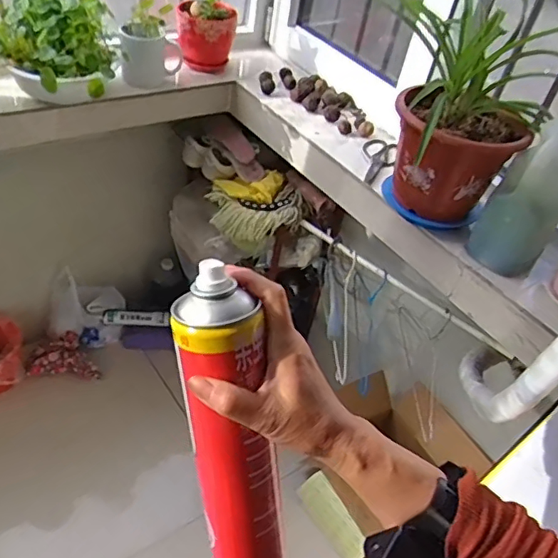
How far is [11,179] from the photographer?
1.86 meters

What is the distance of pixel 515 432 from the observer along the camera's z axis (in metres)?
1.18

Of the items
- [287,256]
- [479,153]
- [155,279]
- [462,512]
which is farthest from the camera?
[155,279]

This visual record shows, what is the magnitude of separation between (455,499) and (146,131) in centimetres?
161.6

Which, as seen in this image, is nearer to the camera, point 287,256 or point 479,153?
point 479,153

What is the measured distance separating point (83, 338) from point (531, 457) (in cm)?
138.9

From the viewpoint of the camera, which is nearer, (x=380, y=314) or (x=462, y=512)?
(x=462, y=512)

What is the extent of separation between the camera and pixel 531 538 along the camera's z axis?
1.228ft

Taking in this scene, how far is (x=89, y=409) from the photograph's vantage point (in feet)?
6.88

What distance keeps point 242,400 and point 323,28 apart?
166.8cm

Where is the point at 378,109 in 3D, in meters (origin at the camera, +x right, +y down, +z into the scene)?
(0.227, -0.389, 1.280)

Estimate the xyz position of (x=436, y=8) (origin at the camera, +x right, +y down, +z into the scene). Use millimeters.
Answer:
(330, -567, 1185)

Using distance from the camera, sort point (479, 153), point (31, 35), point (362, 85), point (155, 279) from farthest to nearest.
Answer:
1. point (155, 279)
2. point (362, 85)
3. point (31, 35)
4. point (479, 153)

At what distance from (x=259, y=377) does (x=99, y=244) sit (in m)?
1.77

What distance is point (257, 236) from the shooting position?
1362mm

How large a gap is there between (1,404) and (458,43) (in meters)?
1.92

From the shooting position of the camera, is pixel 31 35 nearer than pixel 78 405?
Yes

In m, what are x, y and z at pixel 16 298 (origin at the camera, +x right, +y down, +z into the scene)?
(-0.979, 0.075, 1.987)

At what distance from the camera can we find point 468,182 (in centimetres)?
91.7

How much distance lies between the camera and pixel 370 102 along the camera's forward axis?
1.31 meters

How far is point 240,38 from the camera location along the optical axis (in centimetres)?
153.0

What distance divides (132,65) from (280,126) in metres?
0.36

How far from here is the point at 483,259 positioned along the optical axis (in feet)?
3.08
